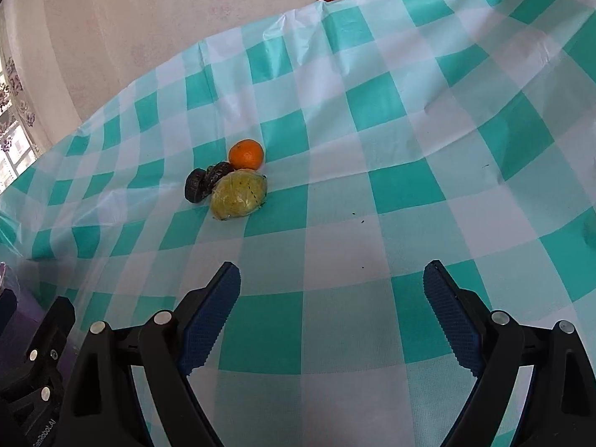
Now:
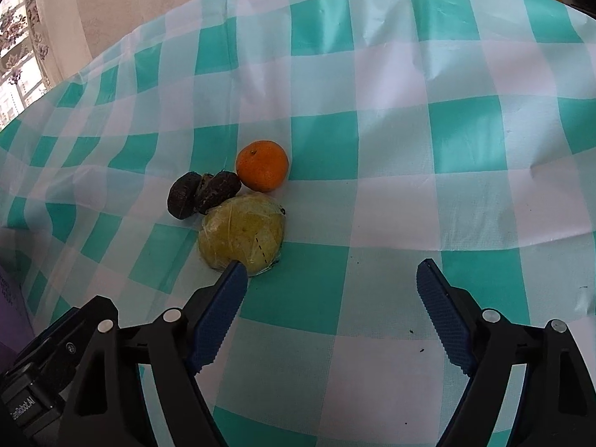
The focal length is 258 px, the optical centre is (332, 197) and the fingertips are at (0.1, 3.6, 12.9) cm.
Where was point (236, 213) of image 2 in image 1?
[234, 176]
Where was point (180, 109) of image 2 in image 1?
[179, 137]
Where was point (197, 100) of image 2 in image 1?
[192, 127]
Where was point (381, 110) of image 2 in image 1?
[317, 104]
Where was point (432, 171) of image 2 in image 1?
[355, 130]
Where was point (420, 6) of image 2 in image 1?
[330, 30]
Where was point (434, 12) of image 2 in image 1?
[340, 31]
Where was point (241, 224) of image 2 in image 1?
[238, 180]
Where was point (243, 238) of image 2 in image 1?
[240, 188]
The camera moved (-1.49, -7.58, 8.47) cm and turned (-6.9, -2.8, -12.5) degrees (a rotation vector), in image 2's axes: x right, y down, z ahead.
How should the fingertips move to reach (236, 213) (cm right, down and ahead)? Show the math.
Same point in image 1: (234, 176)
Lens distortion: small
With the camera's turn undone = (234, 176) rotated by (6.9, 2.8, 12.5) degrees = (256, 125)
Shift in y = 125 − 213 = -88 px
Pixels from centre = 125 − 197 = -72 px
Depth = (focal length × move down − pixels from centre × move ahead) ÷ shift = (258 × (-7.58) − (-72) × 8.47) ÷ (-88) = (-1955.64 − (-609.84)) ÷ (-88) = -1345.8 ÷ (-88) = 15.3 cm
Right of the camera ≈ -6.0 cm
Down from the camera ≈ 1.0 cm
From the fingertips = (right, down, depth) − fingertips = (-6.0, 1.0, 15.3) − (0.1, 3.6, 12.9) = (-6.1, -2.6, 2.4) cm
Would closing now pinch that exact spot? no
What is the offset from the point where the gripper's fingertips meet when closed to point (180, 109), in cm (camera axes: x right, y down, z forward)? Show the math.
Same point in image 1: (179, 137)
Lens distortion: too large to triangulate
Estimated depth ≈ 23.2 cm
Right of the camera ≈ -16.5 cm
Down from the camera ≈ -9.5 cm
From the fingertips = (right, down, depth) − fingertips = (-16.5, -9.5, 23.2) − (0.1, 3.6, 12.9) = (-16.6, -13.1, 10.3) cm
Would closing now pinch that exact spot? no
